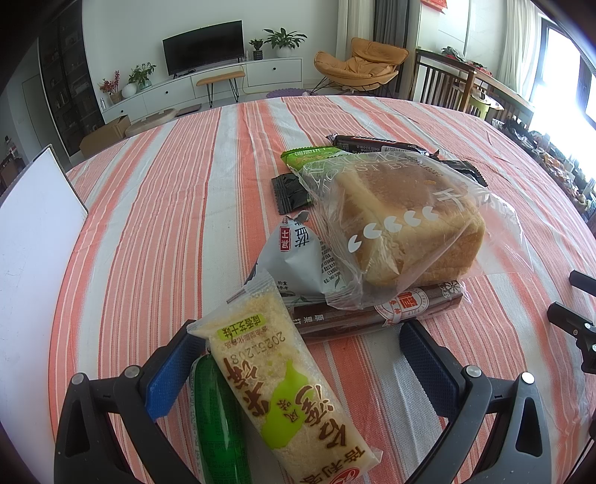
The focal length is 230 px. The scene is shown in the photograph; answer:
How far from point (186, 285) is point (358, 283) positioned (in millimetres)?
102

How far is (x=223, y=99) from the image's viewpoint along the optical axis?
189.5 centimetres

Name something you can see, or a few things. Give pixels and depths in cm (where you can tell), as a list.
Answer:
- yellow rice-cracker packet [275,383]: 7.2 cm
- small black packet [291,190]: 17.0 cm
- grey packet [298,260]: 9.3 cm
- bagged toast loaf [402,223]: 8.9 cm
- white board [37,223]
- long brown bar [372,312]: 9.9 cm

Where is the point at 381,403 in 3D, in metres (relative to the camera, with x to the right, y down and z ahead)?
(0.039, 0.071, 0.090)

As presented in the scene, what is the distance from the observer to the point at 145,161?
230 mm

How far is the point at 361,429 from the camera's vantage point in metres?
0.083

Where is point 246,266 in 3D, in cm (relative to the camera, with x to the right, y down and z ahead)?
(-3.3, 0.6, 13.7)

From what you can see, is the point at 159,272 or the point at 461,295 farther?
the point at 159,272

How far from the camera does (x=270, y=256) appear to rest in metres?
0.096

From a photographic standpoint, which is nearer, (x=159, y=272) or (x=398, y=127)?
(x=159, y=272)

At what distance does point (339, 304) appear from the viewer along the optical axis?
0.096 m

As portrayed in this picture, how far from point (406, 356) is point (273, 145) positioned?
22.6 cm

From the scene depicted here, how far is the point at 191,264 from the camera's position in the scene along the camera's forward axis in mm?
138

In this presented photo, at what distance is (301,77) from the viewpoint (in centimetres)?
192.0

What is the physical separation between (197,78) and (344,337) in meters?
2.625

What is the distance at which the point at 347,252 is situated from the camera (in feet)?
0.321

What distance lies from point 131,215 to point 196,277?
0.113m

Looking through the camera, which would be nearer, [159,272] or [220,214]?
[159,272]
